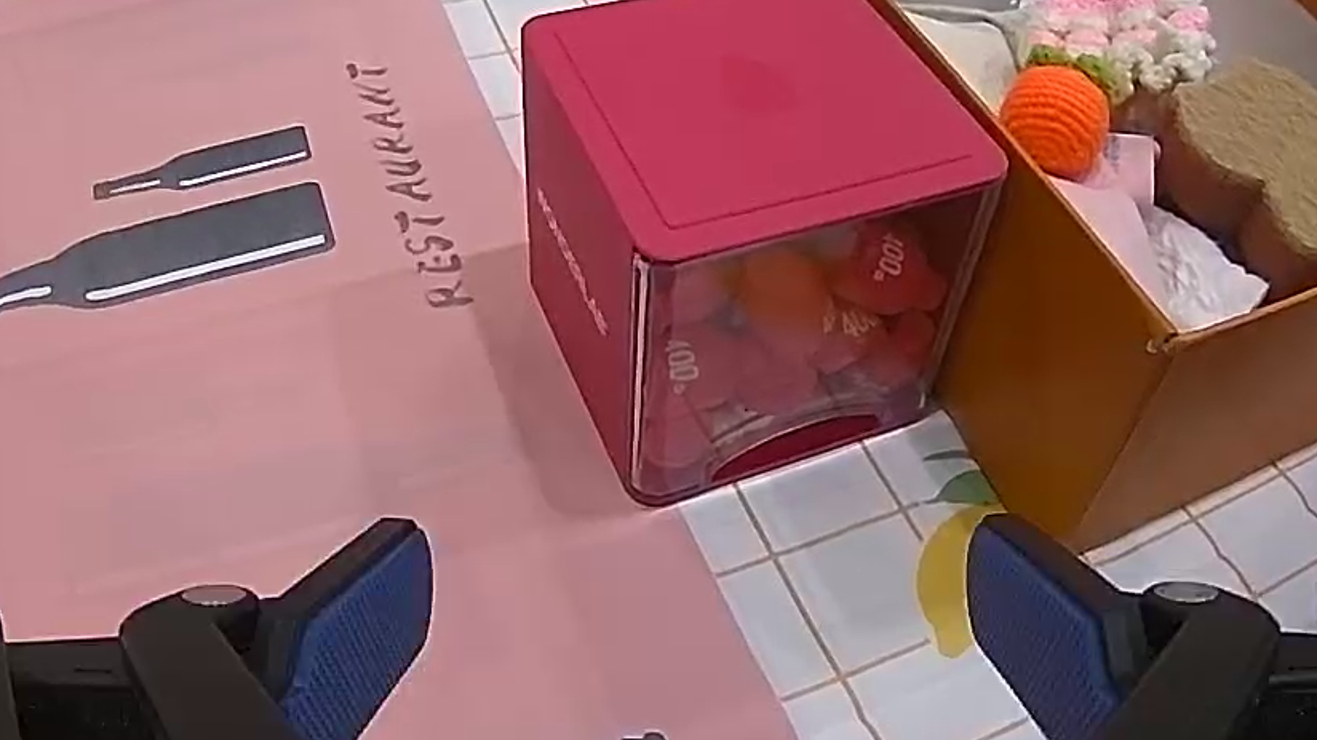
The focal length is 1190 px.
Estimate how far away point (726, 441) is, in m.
0.379
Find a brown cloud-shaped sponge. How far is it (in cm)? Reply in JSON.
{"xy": [1257, 165], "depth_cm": 40.1}
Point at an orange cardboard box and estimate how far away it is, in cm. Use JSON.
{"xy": [1097, 417], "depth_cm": 33.8}
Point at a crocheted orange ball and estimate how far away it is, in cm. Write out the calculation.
Position in the image: (1054, 115)
Edges: (1012, 88), (1102, 147)
Span in the image = √((1102 − 1012)² + (147 − 88)²) = 108 px
True span ≈ 3.9 cm
Distance from the camera = focal length × true span ÷ span in the image = 1190 × 3.9 ÷ 108 = 43.0 cm
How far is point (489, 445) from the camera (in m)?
0.401
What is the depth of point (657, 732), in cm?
33.1
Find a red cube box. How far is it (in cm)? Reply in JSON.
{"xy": [759, 202], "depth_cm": 32.3}
